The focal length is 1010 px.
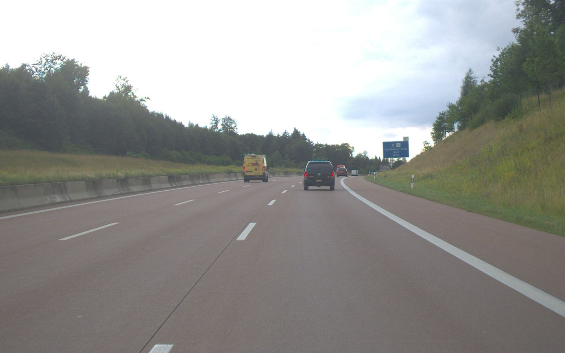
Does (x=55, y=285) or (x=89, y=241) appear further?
(x=89, y=241)

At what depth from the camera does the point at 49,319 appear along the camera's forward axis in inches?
385

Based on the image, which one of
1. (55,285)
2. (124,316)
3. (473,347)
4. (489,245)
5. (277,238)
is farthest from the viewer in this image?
(277,238)

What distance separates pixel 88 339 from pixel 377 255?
8.67m

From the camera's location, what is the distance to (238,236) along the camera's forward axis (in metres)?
20.7

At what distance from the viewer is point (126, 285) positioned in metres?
12.5

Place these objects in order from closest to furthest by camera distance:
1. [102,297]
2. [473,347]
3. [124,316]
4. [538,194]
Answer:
1. [473,347]
2. [124,316]
3. [102,297]
4. [538,194]

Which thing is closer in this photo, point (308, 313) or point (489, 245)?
point (308, 313)

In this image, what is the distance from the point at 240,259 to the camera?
1587cm

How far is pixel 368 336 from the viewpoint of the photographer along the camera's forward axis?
8904mm

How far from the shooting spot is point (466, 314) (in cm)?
1029

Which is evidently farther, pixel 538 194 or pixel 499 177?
pixel 499 177

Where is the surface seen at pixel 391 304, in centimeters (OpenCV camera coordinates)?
(121, 142, 1096)

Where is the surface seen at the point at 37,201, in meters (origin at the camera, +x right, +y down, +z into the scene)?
(-8.37, 0.97, 34.68)

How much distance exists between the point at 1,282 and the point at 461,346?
6744 mm

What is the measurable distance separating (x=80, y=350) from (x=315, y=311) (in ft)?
9.81

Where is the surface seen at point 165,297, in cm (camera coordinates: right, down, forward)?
(-130, 140, 1141)

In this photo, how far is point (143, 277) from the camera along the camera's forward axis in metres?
13.4

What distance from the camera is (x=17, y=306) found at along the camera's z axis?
10639 millimetres

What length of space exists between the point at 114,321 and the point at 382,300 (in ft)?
10.4

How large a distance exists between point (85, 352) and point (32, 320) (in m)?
1.84

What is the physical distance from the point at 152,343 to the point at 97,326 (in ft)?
3.02

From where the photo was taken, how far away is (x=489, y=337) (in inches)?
353
